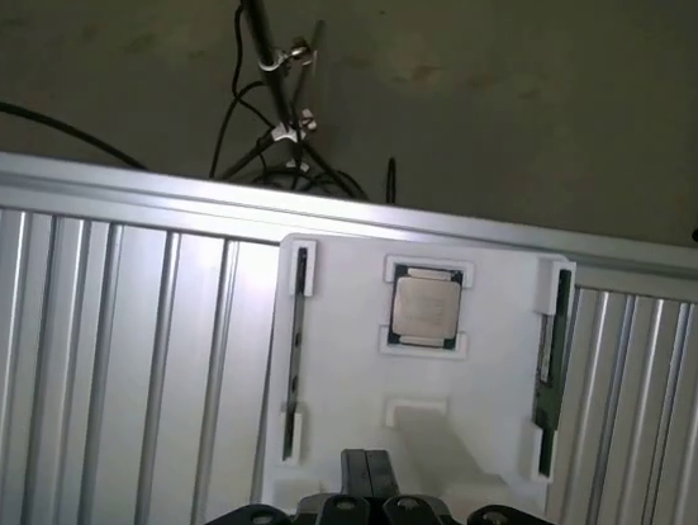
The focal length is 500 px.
Question: What's the camera's distance to the white tray at (x=343, y=389)?
Answer: Roughly 336 mm from the viewpoint.

Question: Which is nearer to us in this shot, the floor at (x=495, y=84) or the ram at (x=545, y=369)?
Answer: The nearer one is the ram.

Question: ok so the point at (x=4, y=64) and the point at (x=22, y=441), which one is further away from the camera in this shot
Answer: The point at (x=4, y=64) lies farther out.

Question: How far is the point at (x=454, y=77) from me, looking through this camera?
Answer: I'd say 1230 mm.

Question: In this image, is the point at (x=408, y=369) over 260 mm away from the camera? True or false?
Answer: True.

